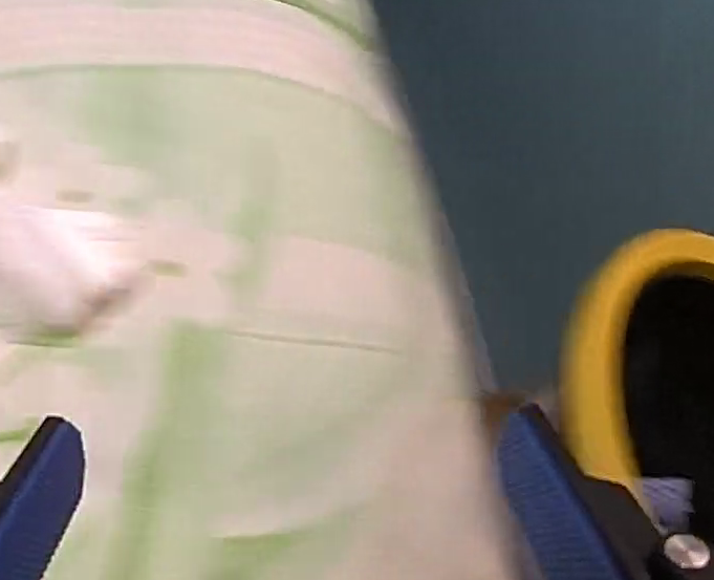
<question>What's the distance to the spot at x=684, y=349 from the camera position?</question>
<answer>Approximately 0.423 m.</answer>
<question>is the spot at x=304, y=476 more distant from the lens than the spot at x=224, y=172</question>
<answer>no</answer>
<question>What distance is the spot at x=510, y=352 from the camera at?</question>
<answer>Depth: 0.896 m.</answer>
